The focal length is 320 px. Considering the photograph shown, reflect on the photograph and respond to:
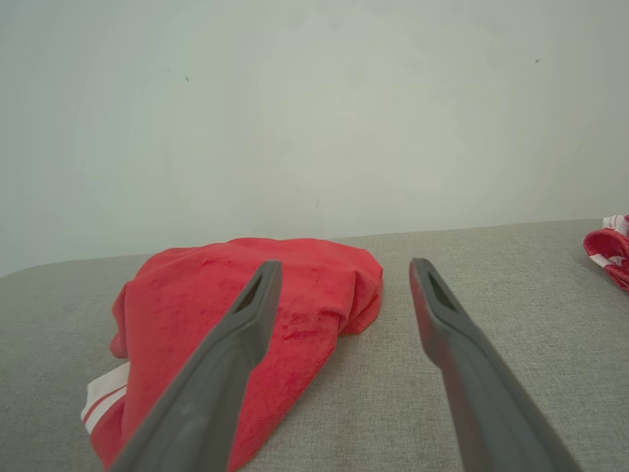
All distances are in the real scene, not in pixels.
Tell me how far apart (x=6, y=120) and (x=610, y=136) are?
113.6cm

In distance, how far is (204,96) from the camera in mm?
605

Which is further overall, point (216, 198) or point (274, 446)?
point (216, 198)

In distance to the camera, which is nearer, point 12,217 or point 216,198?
point 216,198

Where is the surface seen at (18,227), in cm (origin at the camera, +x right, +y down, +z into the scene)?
(-68.3, -1.9, 80.7)

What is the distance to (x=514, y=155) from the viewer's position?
534mm

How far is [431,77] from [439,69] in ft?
0.06

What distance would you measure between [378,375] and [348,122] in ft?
1.50

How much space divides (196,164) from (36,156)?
34.8 cm

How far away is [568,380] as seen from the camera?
190 mm

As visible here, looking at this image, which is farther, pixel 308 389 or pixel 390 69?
pixel 390 69

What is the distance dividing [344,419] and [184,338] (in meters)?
0.12

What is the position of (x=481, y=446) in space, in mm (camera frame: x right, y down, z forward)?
(32, 41, 55)

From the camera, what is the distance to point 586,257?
0.31 m

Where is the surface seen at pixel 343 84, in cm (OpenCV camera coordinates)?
(5.0, -25.3, 55.1)

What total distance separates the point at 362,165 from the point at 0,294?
1.938ft

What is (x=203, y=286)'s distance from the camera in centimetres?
22.7

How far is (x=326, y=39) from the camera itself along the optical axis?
53.1 centimetres

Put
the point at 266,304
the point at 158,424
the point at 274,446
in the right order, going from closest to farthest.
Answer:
the point at 158,424, the point at 266,304, the point at 274,446

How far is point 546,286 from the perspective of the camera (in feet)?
0.91

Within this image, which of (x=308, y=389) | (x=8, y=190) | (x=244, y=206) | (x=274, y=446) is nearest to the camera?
(x=274, y=446)

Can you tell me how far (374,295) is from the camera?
0.27 metres

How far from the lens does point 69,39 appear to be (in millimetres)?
614
